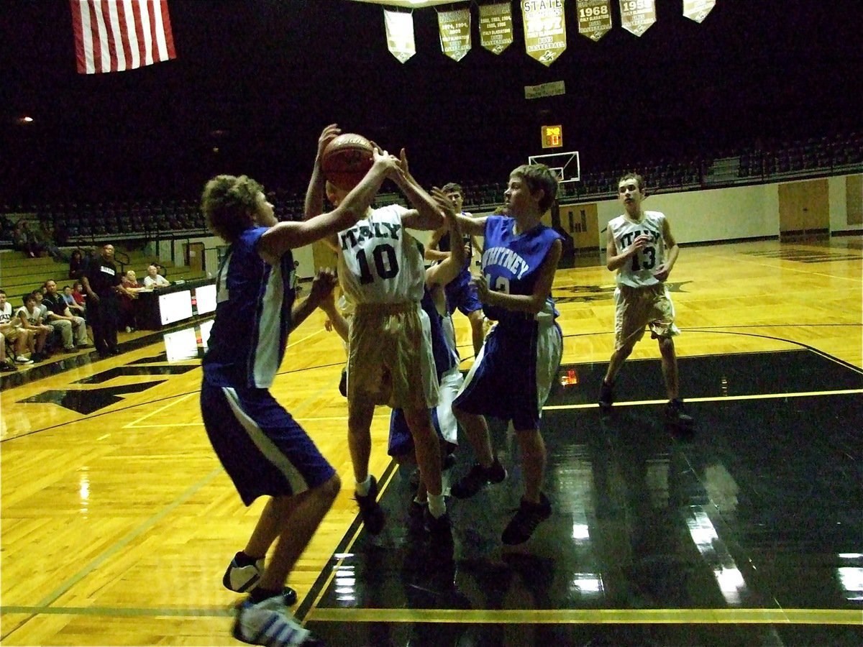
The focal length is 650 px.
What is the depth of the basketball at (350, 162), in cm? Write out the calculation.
Edges: (347, 133), (347, 191)
True size ≈ 23.8 cm
Size in the image = 191 - 133 = 58 px
Depth = focal length * true size / size in the image = 650 * 23.8 / 58 = 266.7 cm
